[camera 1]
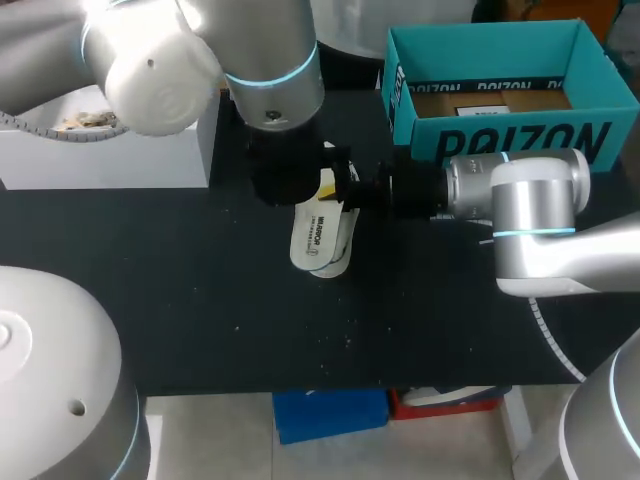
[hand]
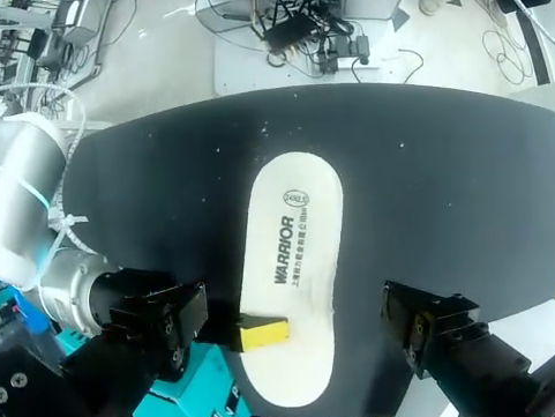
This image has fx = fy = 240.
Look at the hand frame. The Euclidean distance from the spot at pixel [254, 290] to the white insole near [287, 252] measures 4 cm.
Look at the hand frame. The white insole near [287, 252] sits 17 cm from the camera.
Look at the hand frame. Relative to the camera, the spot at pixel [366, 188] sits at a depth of 29 cm.
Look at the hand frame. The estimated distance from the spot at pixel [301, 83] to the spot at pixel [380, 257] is 80 cm.
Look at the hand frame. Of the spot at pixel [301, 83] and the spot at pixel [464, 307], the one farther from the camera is the spot at pixel [301, 83].
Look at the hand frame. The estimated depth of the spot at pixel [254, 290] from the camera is 18 cm.
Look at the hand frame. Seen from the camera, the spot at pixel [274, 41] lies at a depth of 82 cm.
